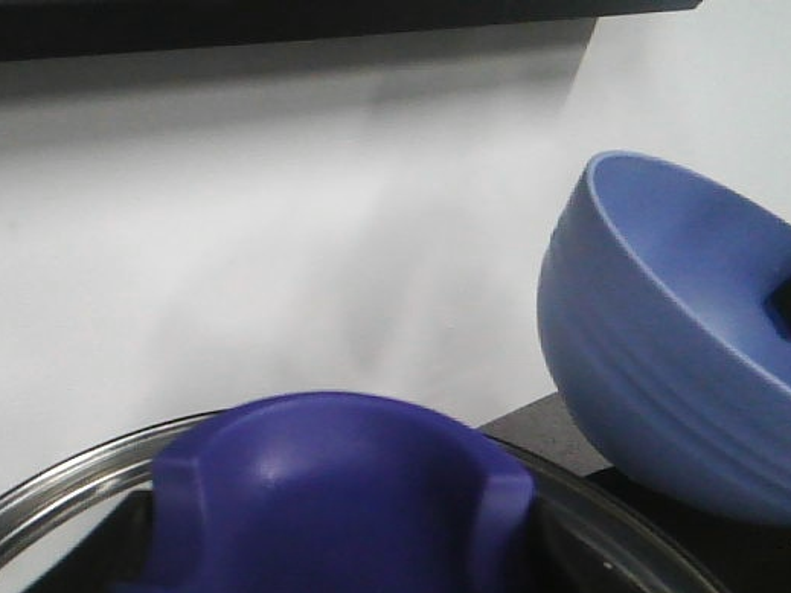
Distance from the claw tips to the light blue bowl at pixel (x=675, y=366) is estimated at 13.7 cm.
